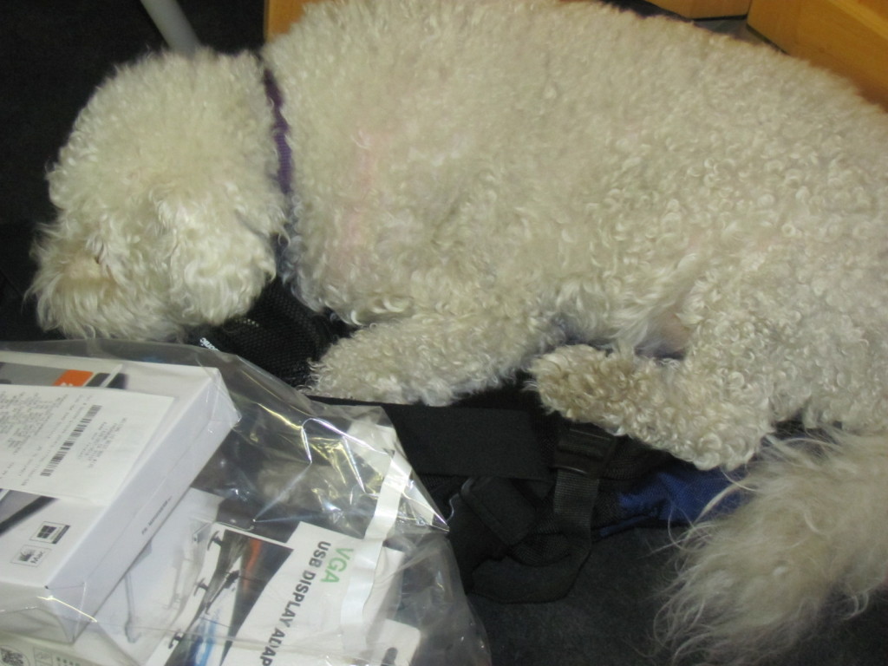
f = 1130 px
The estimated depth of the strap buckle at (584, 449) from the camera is 81.5 cm.
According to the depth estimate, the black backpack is 80.1 cm from the camera.
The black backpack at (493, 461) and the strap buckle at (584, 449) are 6.7 cm apart.
